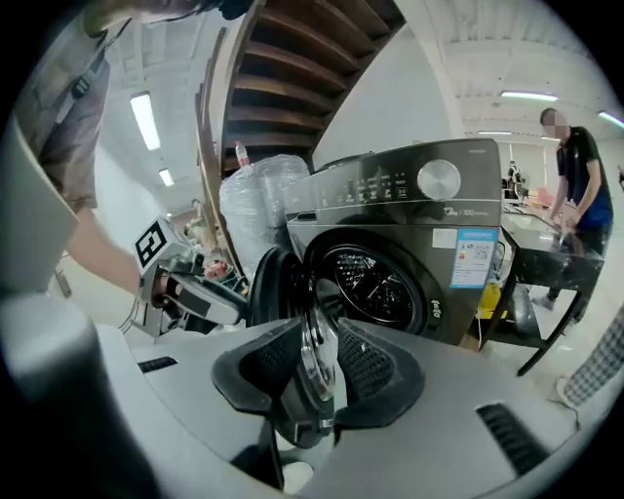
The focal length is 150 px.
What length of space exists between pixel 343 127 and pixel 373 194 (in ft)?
5.743

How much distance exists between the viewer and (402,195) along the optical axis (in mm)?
230

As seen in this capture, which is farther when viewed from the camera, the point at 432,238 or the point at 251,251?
the point at 251,251

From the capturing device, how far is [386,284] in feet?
1.141

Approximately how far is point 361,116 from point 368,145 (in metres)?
0.338

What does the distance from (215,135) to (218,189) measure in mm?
539

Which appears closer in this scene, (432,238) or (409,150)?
(409,150)

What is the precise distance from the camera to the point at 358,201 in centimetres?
29.4

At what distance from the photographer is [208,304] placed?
0.440 ft

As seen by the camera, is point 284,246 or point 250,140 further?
point 250,140

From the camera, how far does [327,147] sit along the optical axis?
5.465ft

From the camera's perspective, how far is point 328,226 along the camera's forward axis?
1.267 ft

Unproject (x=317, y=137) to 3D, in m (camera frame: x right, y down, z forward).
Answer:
(-0.010, -1.477, 1.659)

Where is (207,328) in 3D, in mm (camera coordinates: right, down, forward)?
(-164, 117, 172)

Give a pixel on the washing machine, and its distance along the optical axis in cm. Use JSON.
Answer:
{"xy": [409, 219], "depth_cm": 23.7}

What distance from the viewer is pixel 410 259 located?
26.2cm

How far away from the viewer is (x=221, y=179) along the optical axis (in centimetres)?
130.4

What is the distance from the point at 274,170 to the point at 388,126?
128.7cm
